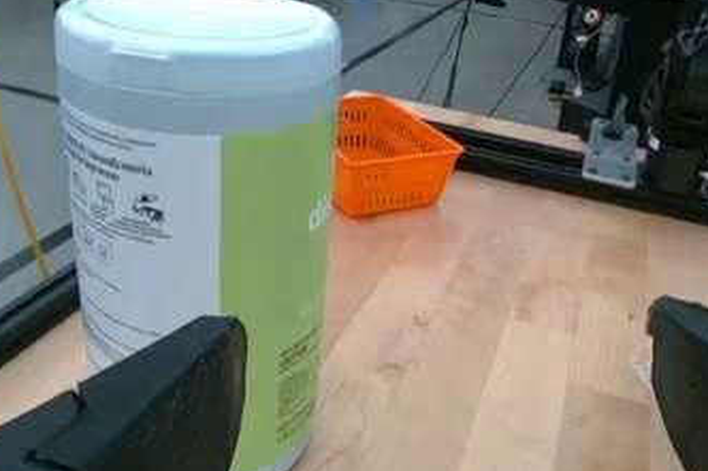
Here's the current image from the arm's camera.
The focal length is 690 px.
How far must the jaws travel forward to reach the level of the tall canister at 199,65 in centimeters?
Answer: 13.0
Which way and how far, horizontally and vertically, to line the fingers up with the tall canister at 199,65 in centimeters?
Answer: 7.0 to the left and 2.2 up
